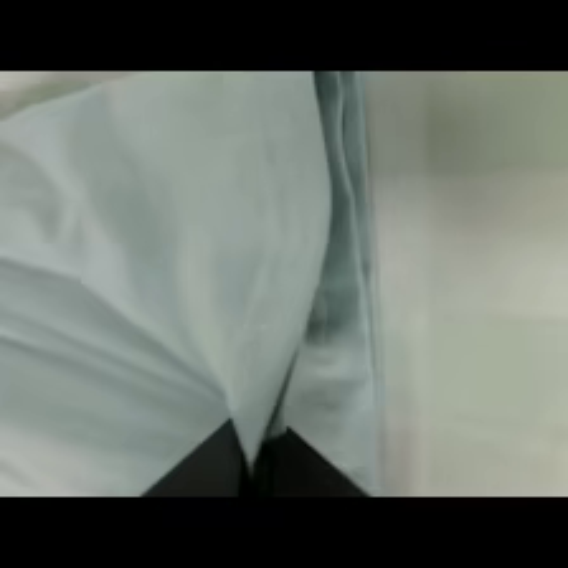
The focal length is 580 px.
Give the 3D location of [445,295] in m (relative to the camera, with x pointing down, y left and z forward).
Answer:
(-0.006, -0.061, 0.178)

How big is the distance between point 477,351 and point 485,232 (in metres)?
0.04

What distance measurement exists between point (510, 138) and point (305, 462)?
99 millimetres

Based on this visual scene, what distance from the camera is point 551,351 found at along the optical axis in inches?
6.67

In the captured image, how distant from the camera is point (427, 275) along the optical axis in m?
0.18

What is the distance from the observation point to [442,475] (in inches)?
8.16

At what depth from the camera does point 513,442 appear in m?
0.19

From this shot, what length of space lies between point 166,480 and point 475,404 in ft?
0.35

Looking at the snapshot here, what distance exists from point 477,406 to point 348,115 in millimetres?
101

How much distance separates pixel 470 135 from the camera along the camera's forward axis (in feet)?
0.51

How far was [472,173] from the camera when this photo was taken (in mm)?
159

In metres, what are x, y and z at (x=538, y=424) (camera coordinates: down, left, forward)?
(0.034, -0.091, 0.181)

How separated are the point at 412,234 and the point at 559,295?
0.04 meters

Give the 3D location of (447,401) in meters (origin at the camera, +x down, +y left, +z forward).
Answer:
(0.029, -0.067, 0.194)

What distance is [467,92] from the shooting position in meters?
0.15

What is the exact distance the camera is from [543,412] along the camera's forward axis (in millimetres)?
178

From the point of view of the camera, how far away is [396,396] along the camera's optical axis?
204mm

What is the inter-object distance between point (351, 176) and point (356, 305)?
0.144ft
